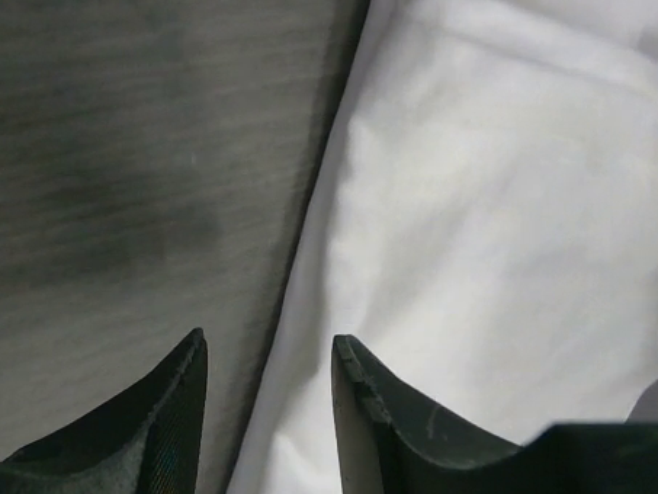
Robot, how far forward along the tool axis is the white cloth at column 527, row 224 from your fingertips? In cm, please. 6.1 centimetres.
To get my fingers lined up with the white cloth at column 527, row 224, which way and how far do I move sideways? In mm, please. 91 millimetres to the right.
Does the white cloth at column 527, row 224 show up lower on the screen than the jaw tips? No.
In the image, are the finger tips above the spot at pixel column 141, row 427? Yes.
